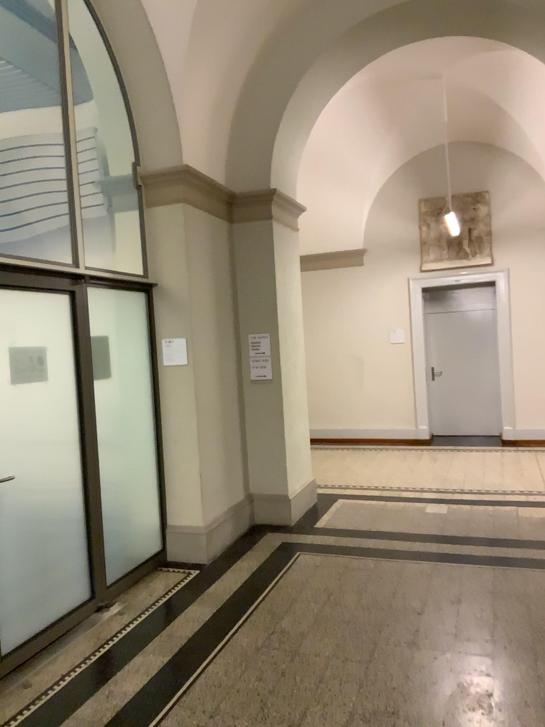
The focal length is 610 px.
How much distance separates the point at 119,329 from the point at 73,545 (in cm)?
148

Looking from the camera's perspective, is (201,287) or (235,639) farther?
(201,287)

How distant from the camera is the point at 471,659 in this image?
309cm

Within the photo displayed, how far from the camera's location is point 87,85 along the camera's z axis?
15.1ft

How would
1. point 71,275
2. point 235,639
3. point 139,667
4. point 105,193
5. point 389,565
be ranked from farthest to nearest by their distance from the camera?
point 105,193
point 389,565
point 71,275
point 235,639
point 139,667

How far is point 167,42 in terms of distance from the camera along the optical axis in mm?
4371

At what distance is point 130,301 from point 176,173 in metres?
1.08

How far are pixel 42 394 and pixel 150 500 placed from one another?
148 cm

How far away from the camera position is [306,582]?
4.12m

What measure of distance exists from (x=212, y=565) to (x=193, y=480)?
0.65m

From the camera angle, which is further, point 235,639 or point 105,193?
point 105,193

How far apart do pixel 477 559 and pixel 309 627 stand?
1.54m

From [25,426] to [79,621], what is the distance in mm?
1267

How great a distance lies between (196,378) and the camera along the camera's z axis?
475 cm

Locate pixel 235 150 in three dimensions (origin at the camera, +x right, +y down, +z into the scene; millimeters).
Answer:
(-289, -1658, 4906)

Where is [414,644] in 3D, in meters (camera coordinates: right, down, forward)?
(0.77, 1.55, 3.24)

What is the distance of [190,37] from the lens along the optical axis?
439cm

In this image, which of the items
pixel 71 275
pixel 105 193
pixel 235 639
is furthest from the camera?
pixel 105 193

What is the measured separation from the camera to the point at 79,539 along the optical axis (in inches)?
151

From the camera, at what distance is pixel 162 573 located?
442cm

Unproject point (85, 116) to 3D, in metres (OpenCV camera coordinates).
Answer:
(-1.45, -1.86, 4.72)

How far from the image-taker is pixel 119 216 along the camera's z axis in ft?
15.8
